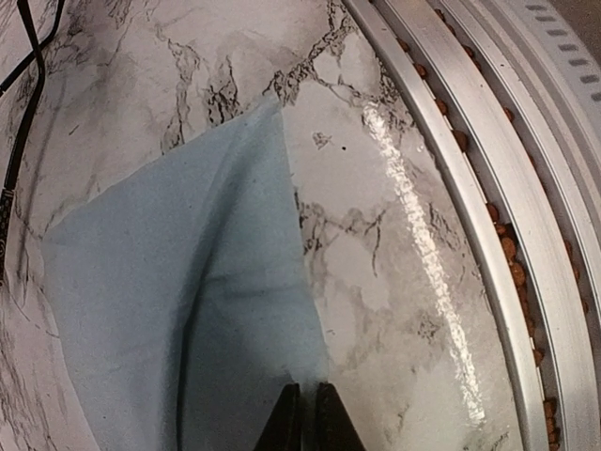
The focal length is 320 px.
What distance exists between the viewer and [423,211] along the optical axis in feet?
0.338

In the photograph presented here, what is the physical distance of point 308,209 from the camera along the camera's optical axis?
4.23 inches

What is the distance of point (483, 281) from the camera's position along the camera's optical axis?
0.319 ft

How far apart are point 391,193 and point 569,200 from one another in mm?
79

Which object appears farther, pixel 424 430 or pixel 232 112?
pixel 232 112

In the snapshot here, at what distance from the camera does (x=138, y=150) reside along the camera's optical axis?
12.1cm

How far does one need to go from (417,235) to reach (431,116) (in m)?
0.048

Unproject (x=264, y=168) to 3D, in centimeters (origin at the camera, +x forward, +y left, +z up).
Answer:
(11.2, 1.5, 2.3)

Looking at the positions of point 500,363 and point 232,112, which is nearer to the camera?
point 500,363

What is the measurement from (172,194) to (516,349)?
141 millimetres

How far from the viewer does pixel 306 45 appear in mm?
121

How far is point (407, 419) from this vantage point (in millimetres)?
91

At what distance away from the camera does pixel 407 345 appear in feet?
0.314

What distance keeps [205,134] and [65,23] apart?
19.2 centimetres

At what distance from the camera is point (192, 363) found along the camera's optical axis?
102 mm

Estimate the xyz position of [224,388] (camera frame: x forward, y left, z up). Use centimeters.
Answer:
(9.9, 2.8, -5.4)
